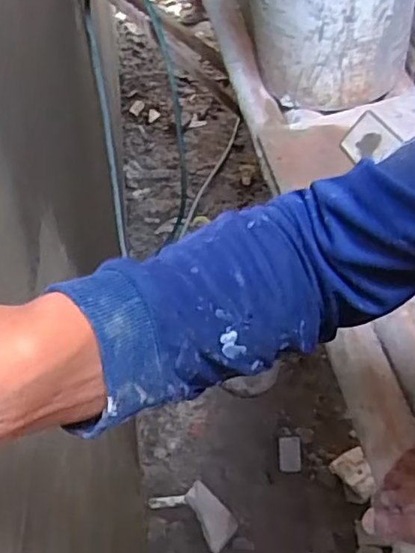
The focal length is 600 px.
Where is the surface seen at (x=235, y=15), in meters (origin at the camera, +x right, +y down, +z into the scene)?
(0.060, -0.572, 1.280)

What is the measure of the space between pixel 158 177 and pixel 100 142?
36.54 inches

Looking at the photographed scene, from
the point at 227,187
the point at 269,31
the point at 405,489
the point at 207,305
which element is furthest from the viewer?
the point at 227,187

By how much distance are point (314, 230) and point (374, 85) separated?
2.442ft

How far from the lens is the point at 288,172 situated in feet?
3.158

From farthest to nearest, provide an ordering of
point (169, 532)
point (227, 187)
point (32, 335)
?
point (227, 187)
point (169, 532)
point (32, 335)

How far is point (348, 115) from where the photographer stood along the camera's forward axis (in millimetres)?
1014

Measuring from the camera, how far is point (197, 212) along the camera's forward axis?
2789mm

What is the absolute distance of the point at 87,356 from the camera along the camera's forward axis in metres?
0.256

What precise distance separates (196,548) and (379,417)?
53.87 inches

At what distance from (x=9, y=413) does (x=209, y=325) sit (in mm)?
119

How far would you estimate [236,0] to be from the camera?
1.329 metres

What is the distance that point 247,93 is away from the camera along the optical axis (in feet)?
3.603

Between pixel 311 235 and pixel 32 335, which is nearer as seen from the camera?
pixel 32 335

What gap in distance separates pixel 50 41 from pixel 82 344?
5.247 feet

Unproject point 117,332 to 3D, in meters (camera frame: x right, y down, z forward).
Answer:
(-0.040, 0.025, 0.268)

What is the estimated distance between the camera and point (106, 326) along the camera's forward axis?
26.3 centimetres

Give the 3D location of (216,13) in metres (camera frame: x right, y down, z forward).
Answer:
(0.019, -0.569, 1.260)

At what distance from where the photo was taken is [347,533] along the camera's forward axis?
1.892m

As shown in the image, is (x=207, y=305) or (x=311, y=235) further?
(x=311, y=235)

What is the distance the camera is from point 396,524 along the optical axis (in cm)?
63.2

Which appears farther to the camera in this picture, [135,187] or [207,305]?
[135,187]

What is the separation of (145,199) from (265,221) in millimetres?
2514
